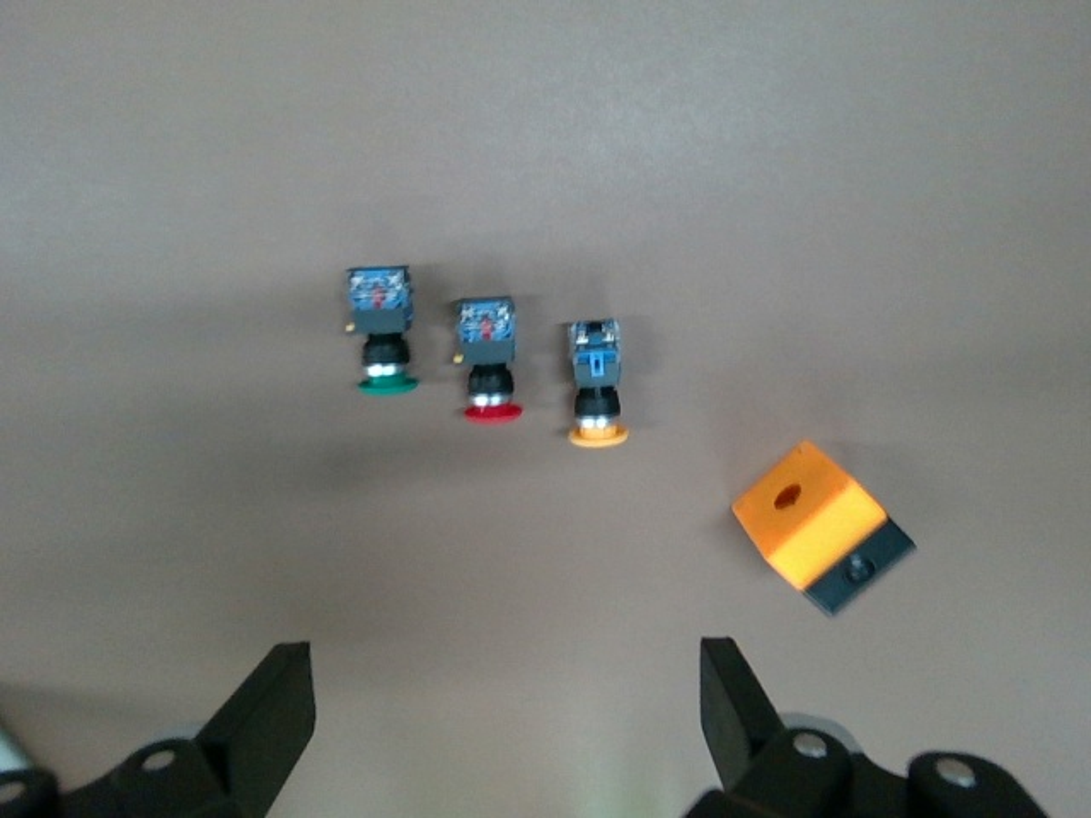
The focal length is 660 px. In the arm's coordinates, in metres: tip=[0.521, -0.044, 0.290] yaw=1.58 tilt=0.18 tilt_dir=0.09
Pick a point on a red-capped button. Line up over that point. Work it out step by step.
Red-capped button: pixel (488, 372)
Where the gripper would land: (521, 374)
Offset right in the image: about -0.020 m
Offset up in the image: about 0.007 m
Image right, in the arm's axes = (cos(yaw), sin(yaw)) = (cos(1.58), sin(1.58)) = (-0.009, 1.000)
Image up, in the arm's axes = (-sin(yaw), cos(yaw)) = (-1.000, -0.009)
Move = offset right * image right + offset up * image up = -0.020 * (-0.009, 1.000) + 0.007 * (-1.000, -0.009) = (-0.007, -0.020) m
Goal = tip + move = (0.521, -0.044) + (-0.007, -0.020) = (0.514, -0.064) m
Distance to move = sqrt((-0.007)^2 + (-0.020)^2) = 0.021 m
Lined up before moving (within 0.02 m)? 0.021 >= 0.02, so no
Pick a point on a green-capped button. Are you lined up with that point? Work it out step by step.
Green-capped button: pixel (386, 341)
Where the gripper would land: (521, 374)
Offset right in the image: about -0.082 m
Offset up in the image: about 0.028 m
Image right, in the arm's axes = (cos(yaw), sin(yaw)) = (cos(1.58), sin(1.58)) = (-0.009, 1.000)
Image up, in the arm's axes = (-sin(yaw), cos(yaw)) = (-1.000, -0.009)
Move = offset right * image right + offset up * image up = -0.082 * (-0.009, 1.000) + 0.028 * (-1.000, -0.009) = (-0.027, -0.082) m
Goal = tip + move = (0.521, -0.044) + (-0.027, -0.082) = (0.494, -0.126) m
Distance to move = sqrt((-0.027)^2 + (-0.082)^2) = 0.086 m
Lined up (within 0.02 m)? 0.086 >= 0.02, so no
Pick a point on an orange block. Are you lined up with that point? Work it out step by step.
Orange block: pixel (819, 525)
Where the gripper would land: (521, 374)
Offset right in the image: about 0.178 m
Offset up in the image: about -0.078 m
Image right, in the arm's axes = (cos(yaw), sin(yaw)) = (cos(1.58), sin(1.58)) = (-0.009, 1.000)
Image up, in the arm's axes = (-sin(yaw), cos(yaw)) = (-1.000, -0.009)
Move = offset right * image right + offset up * image up = 0.178 * (-0.009, 1.000) + (-0.078) * (-1.000, -0.009) = (0.076, 0.179) m
Goal = tip + move = (0.521, -0.044) + (0.076, 0.179) = (0.597, 0.135) m
Distance to move = sqrt(0.076^2 + 0.179^2) = 0.194 m
Lined up (within 0.02 m)? 0.194 >= 0.02, so no
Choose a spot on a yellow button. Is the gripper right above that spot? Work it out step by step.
Yellow button: pixel (597, 396)
Where the gripper would land: (521, 374)
Offset right in the image: about 0.048 m
Offset up in the image: about -0.008 m
Image right, in the arm's axes = (cos(yaw), sin(yaw)) = (cos(1.58), sin(1.58)) = (-0.009, 1.000)
Image up, in the arm's axes = (-sin(yaw), cos(yaw)) = (-1.000, -0.009)
Move = offset right * image right + offset up * image up = 0.048 * (-0.009, 1.000) + (-0.008) * (-1.000, -0.009) = (0.008, 0.048) m
Goal = tip + move = (0.521, -0.044) + (0.008, 0.048) = (0.529, 0.004) m
Distance to move = sqrt(0.008^2 + 0.048^2) = 0.049 m
Lined up (within 0.02 m)? 0.049 >= 0.02, so no
